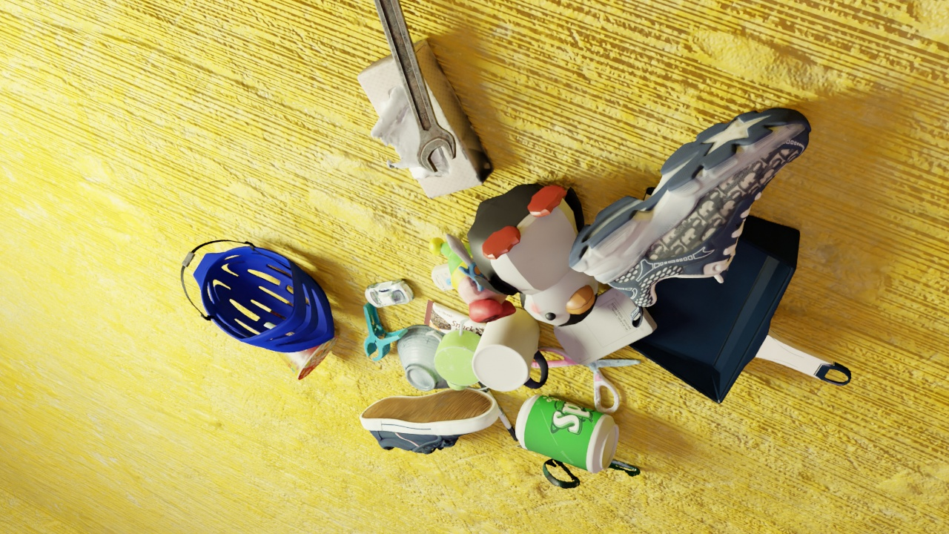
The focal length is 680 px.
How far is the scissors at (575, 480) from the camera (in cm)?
104.0
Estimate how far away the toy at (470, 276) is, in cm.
89.3
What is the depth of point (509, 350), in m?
0.922
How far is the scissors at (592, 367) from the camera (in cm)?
100.0
